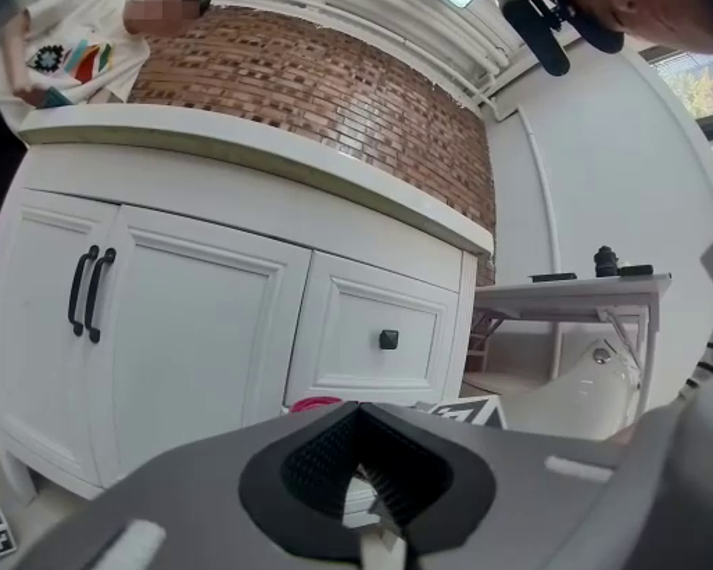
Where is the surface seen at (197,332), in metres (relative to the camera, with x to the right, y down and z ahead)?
(-0.200, 0.057, 0.221)

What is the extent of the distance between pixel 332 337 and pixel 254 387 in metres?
0.127

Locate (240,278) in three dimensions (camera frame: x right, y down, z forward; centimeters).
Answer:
(-15.0, -1.0, 25.1)

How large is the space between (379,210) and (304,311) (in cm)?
20.1

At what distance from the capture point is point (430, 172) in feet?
3.476

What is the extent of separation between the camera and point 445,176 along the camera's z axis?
1.110m

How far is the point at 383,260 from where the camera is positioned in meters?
0.334

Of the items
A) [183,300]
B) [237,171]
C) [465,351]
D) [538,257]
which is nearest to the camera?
[183,300]

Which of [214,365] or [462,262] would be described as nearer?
[214,365]

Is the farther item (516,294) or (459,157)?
(459,157)

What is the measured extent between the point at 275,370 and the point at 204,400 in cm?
10.4

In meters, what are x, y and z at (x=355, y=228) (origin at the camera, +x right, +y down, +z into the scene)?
(-0.001, -0.089, 0.321)

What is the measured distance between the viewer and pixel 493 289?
61.5cm

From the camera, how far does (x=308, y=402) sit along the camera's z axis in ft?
0.743

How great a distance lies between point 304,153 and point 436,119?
4.665ft

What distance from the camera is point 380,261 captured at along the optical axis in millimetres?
332

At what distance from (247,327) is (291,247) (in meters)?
0.123

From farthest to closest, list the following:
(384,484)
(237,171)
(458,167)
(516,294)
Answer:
(458,167), (516,294), (237,171), (384,484)

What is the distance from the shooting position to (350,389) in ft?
0.961

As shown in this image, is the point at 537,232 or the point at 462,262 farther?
the point at 537,232

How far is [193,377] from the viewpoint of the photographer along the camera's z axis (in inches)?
8.29

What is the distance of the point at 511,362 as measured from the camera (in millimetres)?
952

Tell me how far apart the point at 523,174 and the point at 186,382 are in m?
1.901
